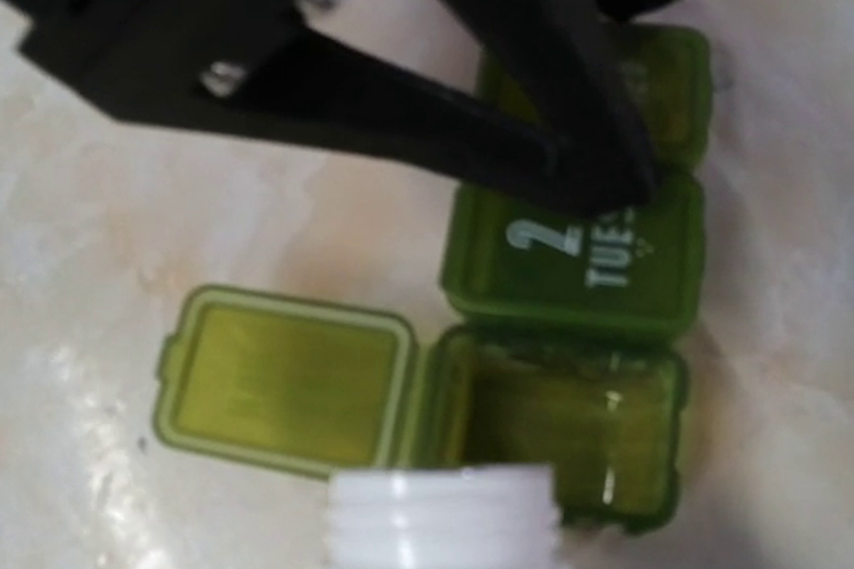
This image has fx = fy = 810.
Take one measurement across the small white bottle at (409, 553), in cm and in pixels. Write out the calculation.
True size ≈ 2.4 cm
Opposite edges: (330, 553), (556, 553)
Size in pixels = 556 - 330 = 226 px
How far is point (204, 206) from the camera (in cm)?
17.1
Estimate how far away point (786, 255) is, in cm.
14.6
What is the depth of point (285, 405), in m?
0.129
